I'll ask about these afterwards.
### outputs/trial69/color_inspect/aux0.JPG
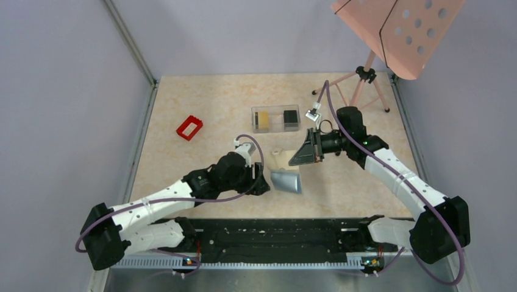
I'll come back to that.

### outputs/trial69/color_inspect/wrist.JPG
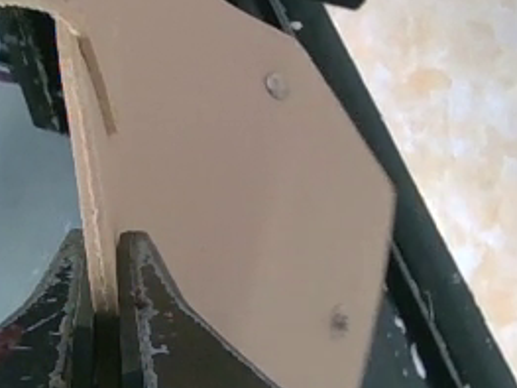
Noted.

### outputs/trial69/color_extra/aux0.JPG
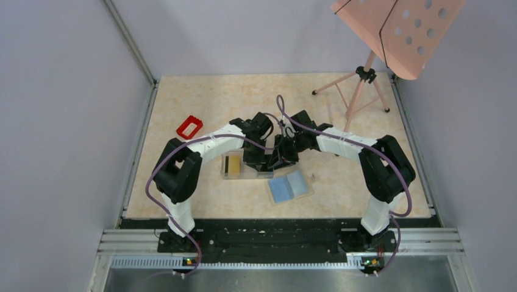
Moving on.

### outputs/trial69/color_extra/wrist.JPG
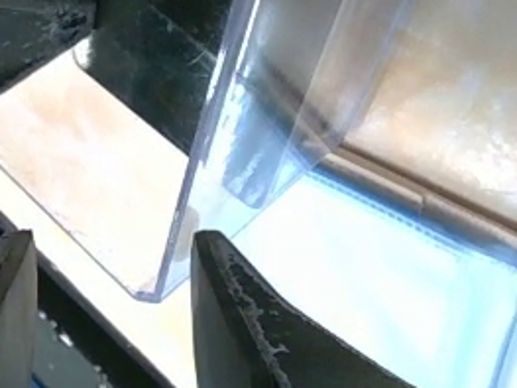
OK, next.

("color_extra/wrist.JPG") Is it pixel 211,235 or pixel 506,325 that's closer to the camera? Pixel 211,235 is nearer.
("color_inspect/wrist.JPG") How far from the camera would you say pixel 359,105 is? Maybe 426 mm.
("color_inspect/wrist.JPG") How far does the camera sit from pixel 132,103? About 153 mm.
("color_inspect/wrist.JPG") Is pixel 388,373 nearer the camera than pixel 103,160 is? No.
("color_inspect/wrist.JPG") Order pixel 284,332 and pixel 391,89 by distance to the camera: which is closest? Going with pixel 284,332.
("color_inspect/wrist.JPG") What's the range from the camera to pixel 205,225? That's 166 mm.
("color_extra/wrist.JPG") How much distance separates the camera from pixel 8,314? I'd say 104 mm.
